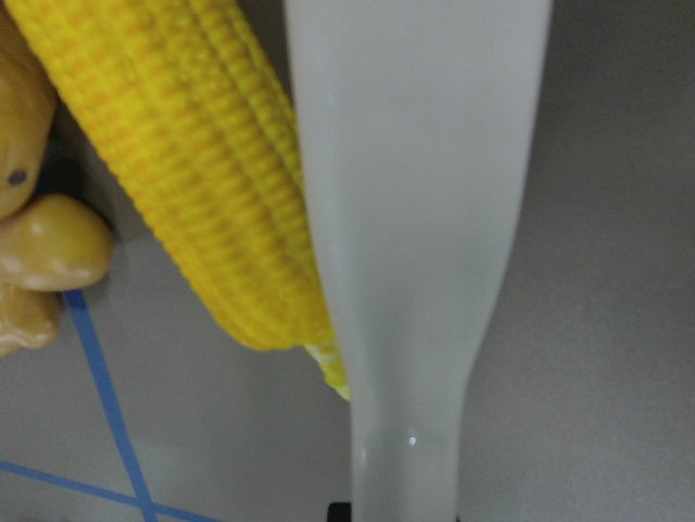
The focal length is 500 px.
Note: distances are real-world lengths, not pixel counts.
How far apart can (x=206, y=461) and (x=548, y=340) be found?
0.185 meters

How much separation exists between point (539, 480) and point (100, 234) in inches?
7.72

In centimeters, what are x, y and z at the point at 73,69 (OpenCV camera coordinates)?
(-5.8, -4.0, 10.5)

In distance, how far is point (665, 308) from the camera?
0.501 ft

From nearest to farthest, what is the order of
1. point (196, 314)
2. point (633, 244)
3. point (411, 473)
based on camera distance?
point (411, 473), point (633, 244), point (196, 314)

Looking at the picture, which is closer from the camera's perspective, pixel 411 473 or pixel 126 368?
pixel 411 473

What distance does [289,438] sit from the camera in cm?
23.3

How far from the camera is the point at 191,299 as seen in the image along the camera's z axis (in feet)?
0.657

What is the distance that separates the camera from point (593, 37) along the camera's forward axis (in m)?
0.120

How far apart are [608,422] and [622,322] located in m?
0.046

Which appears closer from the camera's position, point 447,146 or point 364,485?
point 447,146

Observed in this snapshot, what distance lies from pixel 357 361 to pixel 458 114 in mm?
58

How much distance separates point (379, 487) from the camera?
123 millimetres

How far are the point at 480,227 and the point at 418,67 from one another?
35mm

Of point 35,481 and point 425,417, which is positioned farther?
point 35,481

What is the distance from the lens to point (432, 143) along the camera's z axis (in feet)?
0.325

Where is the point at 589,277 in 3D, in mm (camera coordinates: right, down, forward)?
(73, 6, 153)

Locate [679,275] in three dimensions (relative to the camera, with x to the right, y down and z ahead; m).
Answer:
(0.096, 0.005, 0.146)

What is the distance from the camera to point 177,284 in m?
0.198

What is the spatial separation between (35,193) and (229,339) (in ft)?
0.301

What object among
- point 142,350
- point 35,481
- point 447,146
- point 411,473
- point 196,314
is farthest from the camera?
point 35,481

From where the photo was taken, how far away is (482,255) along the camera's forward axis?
4.30 inches

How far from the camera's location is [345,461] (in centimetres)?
23.2
